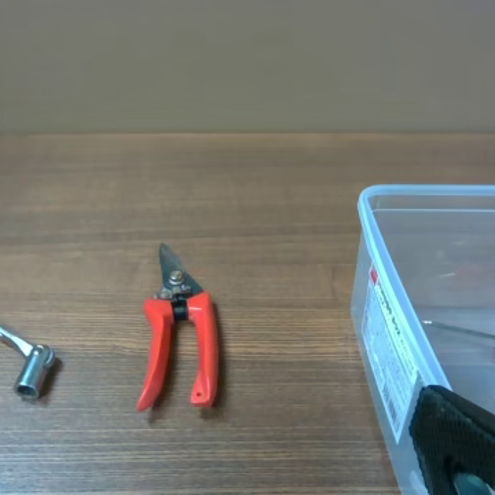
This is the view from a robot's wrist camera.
Q: To slide the red pliers at (182, 301) away from the printed label at (395, 371), which way do I push it, right or left, from the camera's view?
A: left
Q: Viewing the camera frame through a mirror by mistake, on which side of the gripper would the printed label at (395, 371) seem to be, right or left?
A: left
